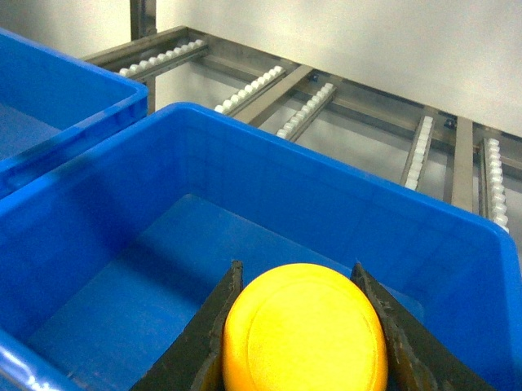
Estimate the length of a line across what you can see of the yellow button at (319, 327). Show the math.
True size ≈ 3.5 cm
Endpoints: (224, 327), (381, 327)
Apparent size = 381 − 224 = 157 px
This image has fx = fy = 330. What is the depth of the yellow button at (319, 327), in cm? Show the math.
Distance from the camera = focal length × true size ÷ apparent size = 330 × 3.5 ÷ 157 = 7.4 cm
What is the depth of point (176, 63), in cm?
98.0
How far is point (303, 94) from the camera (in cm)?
94.6
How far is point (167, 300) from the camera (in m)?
0.409
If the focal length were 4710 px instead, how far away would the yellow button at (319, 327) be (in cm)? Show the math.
Distance from the camera = focal length × true size ÷ apparent size = 4710 × 3.5 ÷ 157 = 105.0 cm
